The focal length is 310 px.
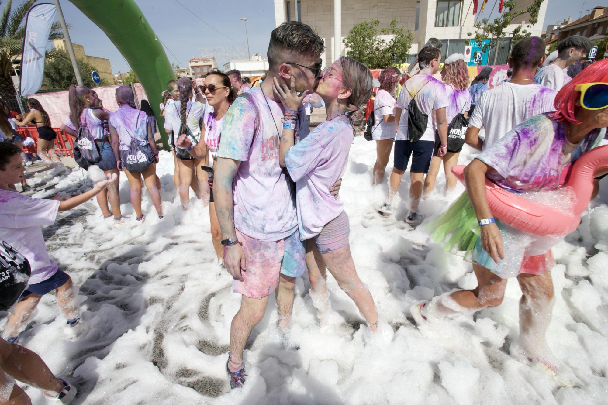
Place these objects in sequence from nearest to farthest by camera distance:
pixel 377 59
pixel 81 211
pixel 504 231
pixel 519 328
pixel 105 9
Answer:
pixel 504 231 < pixel 519 328 < pixel 81 211 < pixel 105 9 < pixel 377 59

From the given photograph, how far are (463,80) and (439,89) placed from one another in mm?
860

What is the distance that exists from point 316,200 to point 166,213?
13.3 feet

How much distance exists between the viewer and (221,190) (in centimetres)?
156

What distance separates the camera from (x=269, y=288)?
185 cm

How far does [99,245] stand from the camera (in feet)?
14.4

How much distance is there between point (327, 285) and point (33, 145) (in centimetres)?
1043

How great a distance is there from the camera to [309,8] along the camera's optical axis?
30.5 meters

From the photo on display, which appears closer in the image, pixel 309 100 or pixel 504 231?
pixel 504 231

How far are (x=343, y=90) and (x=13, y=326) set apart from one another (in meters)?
2.96

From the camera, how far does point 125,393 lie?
83.3 inches

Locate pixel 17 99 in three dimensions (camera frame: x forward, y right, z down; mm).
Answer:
(13914, -13039, -4704)

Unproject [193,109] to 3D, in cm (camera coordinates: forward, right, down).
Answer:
(381, -137, -116)

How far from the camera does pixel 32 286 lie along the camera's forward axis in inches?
87.4

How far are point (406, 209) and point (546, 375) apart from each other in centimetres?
280

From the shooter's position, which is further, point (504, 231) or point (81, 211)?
point (81, 211)

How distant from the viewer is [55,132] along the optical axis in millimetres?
8234

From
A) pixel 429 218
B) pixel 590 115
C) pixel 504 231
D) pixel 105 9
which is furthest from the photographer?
pixel 105 9

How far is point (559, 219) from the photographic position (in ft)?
5.50

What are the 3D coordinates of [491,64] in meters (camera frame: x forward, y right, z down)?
(24.42, 14.99, -11.00)

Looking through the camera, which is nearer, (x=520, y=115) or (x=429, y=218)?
(x=520, y=115)

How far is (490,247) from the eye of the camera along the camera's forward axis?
1707 mm

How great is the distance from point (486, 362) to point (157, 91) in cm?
1074
